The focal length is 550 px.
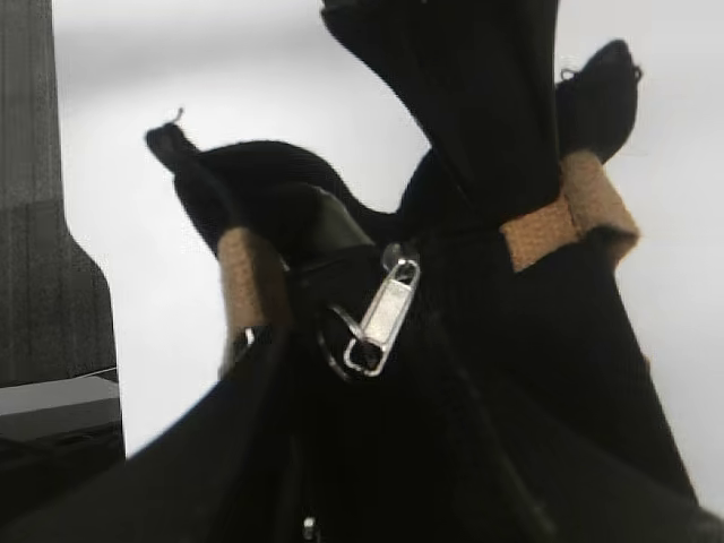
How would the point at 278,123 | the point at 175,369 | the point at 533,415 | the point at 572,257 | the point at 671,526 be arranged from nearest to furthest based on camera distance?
the point at 671,526, the point at 533,415, the point at 572,257, the point at 175,369, the point at 278,123

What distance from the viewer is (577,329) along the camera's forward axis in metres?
0.135

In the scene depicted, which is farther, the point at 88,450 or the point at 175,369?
the point at 88,450

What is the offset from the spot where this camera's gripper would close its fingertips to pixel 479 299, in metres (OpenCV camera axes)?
(0.030, -0.013, 0.020)

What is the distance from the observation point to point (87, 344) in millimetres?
1165

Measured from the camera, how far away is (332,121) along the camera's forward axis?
36.8 centimetres

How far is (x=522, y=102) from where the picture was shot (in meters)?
0.129

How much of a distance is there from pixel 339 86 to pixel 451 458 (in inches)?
12.46

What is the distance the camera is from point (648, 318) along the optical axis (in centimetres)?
31.6

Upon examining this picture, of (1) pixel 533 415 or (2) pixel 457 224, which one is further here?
(2) pixel 457 224

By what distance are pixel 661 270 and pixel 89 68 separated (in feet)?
1.313

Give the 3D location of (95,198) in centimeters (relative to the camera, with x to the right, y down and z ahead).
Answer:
(-17.5, -3.4, 36.5)

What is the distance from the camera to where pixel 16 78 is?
1391 millimetres

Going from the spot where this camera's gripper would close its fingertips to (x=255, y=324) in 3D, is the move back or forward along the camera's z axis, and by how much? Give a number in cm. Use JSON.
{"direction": "forward", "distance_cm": 2.2}

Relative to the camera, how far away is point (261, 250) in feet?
0.505

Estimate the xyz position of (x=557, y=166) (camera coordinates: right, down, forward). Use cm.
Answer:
(4.8, -2.1, 13.9)

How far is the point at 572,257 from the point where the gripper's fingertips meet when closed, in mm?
61

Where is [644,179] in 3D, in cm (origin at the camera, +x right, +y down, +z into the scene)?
(17.1, -4.4, 34.3)

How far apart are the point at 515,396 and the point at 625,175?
0.983ft

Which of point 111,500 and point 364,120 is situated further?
point 364,120

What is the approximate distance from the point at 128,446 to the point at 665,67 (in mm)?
400

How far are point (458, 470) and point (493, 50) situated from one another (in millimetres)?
87

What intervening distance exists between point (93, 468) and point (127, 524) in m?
0.667

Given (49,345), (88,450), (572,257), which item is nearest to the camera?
(572,257)

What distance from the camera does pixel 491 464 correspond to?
72 mm

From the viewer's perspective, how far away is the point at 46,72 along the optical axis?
1.386 metres

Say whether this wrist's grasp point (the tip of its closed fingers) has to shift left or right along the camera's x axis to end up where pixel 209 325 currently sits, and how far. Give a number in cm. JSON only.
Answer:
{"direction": "left", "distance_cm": 9.2}
